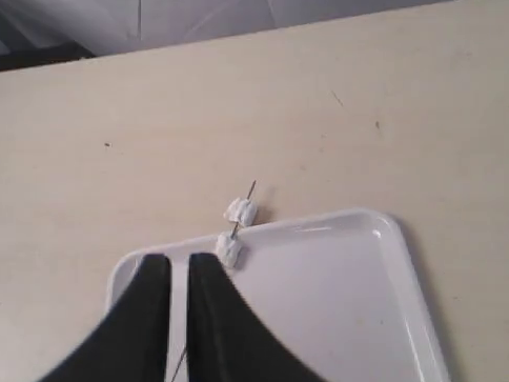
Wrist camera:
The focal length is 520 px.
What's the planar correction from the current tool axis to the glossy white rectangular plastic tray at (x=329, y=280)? right: 0.121 m; down: 0.168 m
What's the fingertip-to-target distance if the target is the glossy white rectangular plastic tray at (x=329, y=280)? 0.325 m
